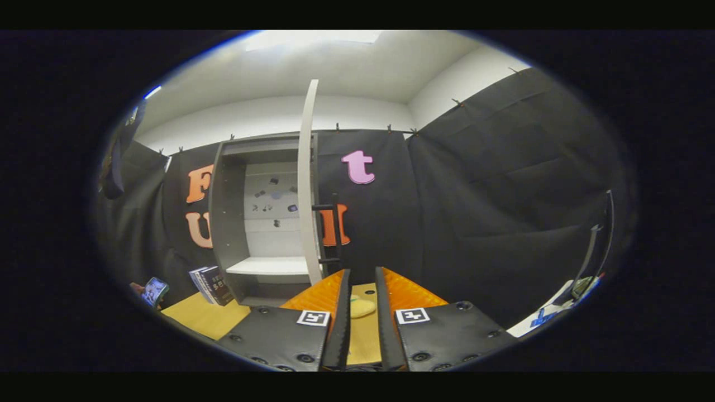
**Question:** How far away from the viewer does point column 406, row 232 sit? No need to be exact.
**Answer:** Close to 121 cm.

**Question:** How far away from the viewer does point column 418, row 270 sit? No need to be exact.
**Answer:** Close to 119 cm.

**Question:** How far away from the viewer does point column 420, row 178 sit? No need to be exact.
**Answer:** Close to 124 cm.

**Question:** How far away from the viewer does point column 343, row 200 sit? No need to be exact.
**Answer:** Close to 116 cm.

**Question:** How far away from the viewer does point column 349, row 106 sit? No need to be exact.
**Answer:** Close to 201 cm.

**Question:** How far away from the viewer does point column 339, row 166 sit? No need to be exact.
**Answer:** Close to 118 cm.

